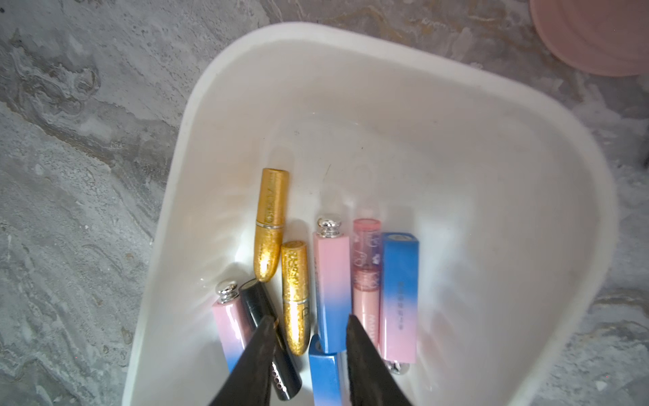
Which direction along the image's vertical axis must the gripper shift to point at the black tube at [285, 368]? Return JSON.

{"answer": "down"}

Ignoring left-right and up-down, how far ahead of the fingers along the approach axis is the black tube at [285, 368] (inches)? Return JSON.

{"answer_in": 0.9}

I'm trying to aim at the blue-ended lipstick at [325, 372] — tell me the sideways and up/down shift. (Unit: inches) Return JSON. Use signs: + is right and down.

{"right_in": 0.3, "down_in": 2.8}

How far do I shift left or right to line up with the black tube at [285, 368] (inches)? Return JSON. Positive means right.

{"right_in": -0.7}

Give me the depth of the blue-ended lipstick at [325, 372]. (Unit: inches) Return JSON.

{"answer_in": 5.8}

